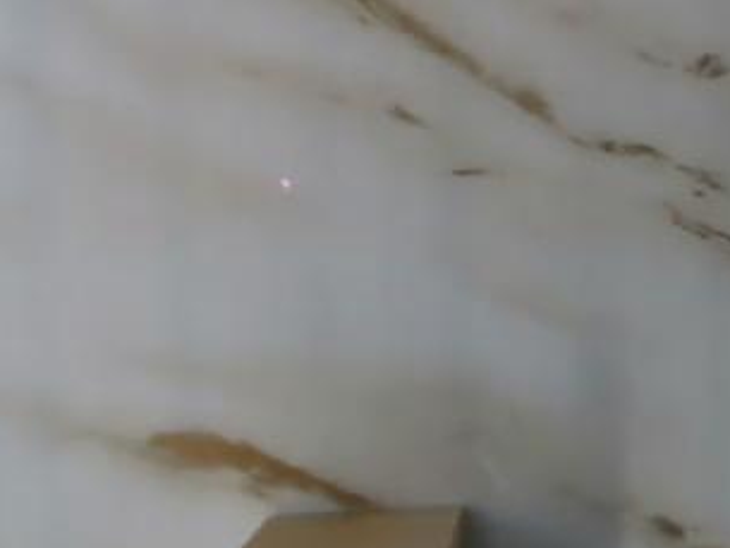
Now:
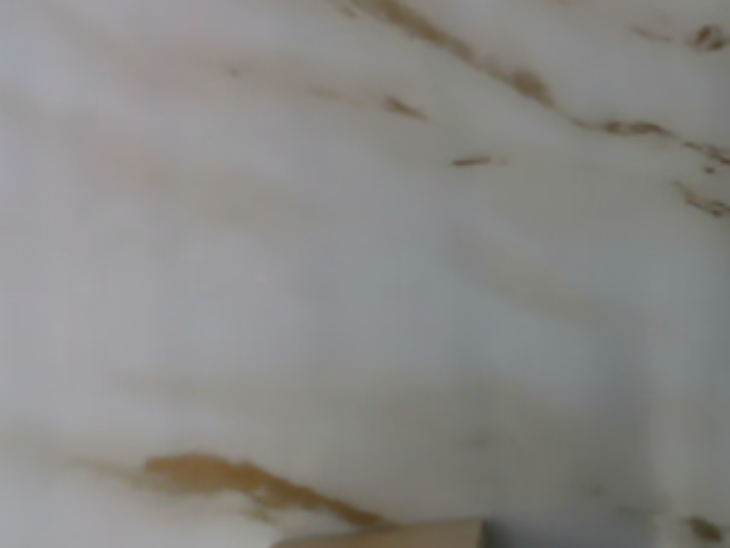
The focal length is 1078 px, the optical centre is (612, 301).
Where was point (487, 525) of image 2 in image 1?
[465, 513]
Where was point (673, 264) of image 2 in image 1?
[659, 281]
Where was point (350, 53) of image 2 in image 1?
[360, 60]
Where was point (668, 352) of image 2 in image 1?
[648, 364]
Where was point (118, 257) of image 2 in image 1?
[131, 244]
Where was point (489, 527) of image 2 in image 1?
[467, 516]
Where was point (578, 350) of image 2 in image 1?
[562, 357]
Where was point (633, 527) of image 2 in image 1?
[604, 523]
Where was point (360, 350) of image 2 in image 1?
[357, 345]
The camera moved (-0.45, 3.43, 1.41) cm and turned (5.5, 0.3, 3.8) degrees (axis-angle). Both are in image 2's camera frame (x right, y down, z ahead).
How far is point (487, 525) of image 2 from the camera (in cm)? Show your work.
In image 1: (465, 513)
Lens distortion: small
Without the rotation = (465, 513) rotated by (-5.5, -0.3, -3.8) degrees = (474, 633)
Shift in y = 633 - 525 = 108 px
Pixels from centre = 633 - 301 = 332 px
Depth = (focal length * move down - pixels from centre * move ahead) / shift = (1078 * 3.43 - 332 * 1.41) / 108 = (3697.54 - 468.12) / 108 = 3229.42 / 108 = 29.9 cm
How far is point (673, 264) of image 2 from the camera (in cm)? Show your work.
In image 1: (659, 281)
Lens distortion: small
Without the rotation = (659, 281) rotated by (-5.5, -0.3, -3.8) degrees = (655, 382)
Shift in y = 382 - 264 = 118 px
Pixels from centre = 382 - 301 = 81 px
Depth = (focal length * move down - pixels from centre * move ahead) / shift = (1078 * 3.43 - 81 * 1.41) / 118 = (3697.54 - 114.21) / 118 = 3583.33 / 118 = 30.4 cm
